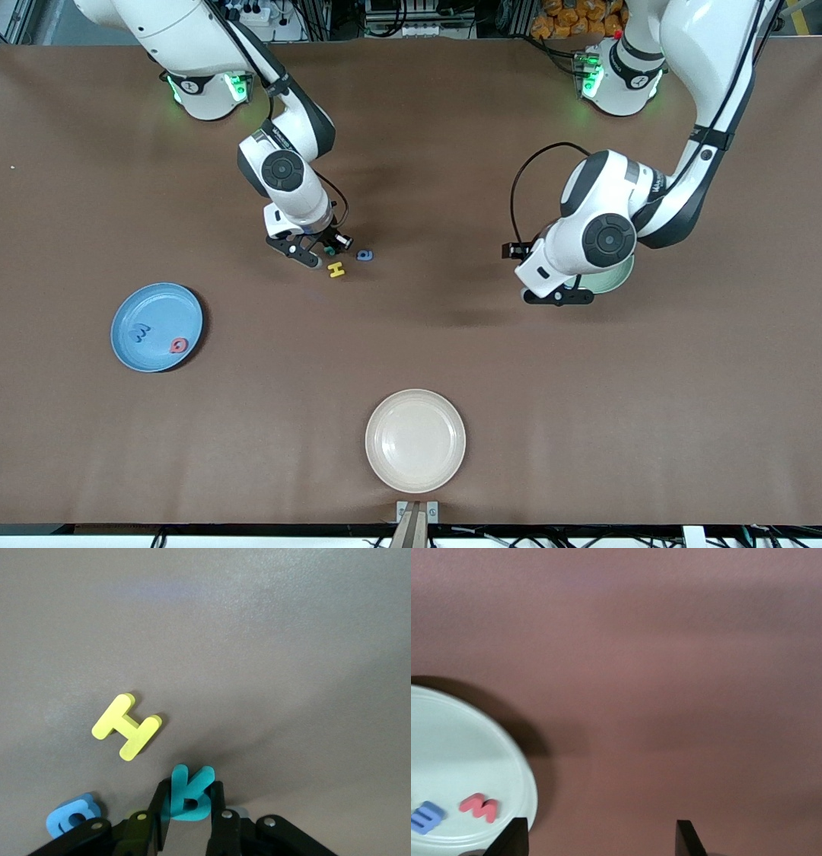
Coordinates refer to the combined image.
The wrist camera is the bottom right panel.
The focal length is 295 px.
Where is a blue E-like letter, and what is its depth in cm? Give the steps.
Position in the image: (425, 816)
Edges: (416, 809), (433, 827)
Size in pixels = √((433 − 416)² + (827 − 809)²) = 25 px
Real size ≈ 2.5 cm
Distance = focal length × real size ÷ size in pixels = 295 × 2.5 ÷ 25 = 29.5 cm
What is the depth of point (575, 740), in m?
0.267
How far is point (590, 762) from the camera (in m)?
0.279
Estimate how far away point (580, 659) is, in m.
0.235
